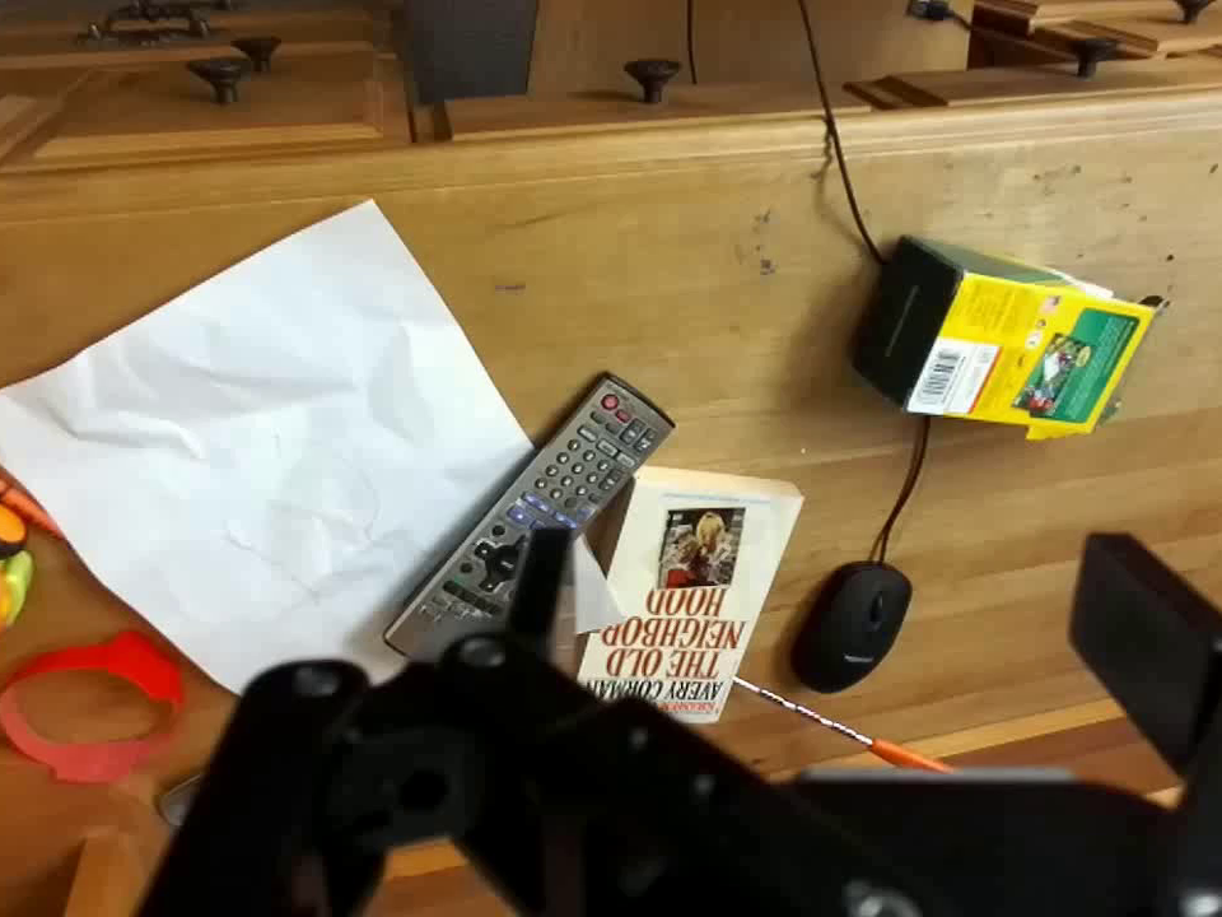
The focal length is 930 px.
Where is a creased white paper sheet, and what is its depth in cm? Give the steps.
Position in the image: (261, 454)
Edge pixels: (105, 584), (477, 359)
Size in pixels = sqrt((477 - 105)**2 + (584 - 359)**2) = 435 px
Physical size ~ 21.6 cm
Depth = focal length * physical size / size in pixels = 930 * 21.6 / 435 = 46.2 cm
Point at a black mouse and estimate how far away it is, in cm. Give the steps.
Position in the image: (856, 619)
Edge pixels: (813, 607), (890, 648)
Size in pixels = sqrt((890 - 813)**2 + (648 - 607)**2) = 87 px
Physical size ~ 5.8 cm
Depth = focal length * physical size / size in pixels = 930 * 5.8 / 87 = 62.0 cm
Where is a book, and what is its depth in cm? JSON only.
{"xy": [708, 524], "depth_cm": 53.1}
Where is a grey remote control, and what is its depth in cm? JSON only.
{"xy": [618, 428], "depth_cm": 48.4}
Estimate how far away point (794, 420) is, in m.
0.529
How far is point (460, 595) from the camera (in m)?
0.504
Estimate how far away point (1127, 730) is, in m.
0.763
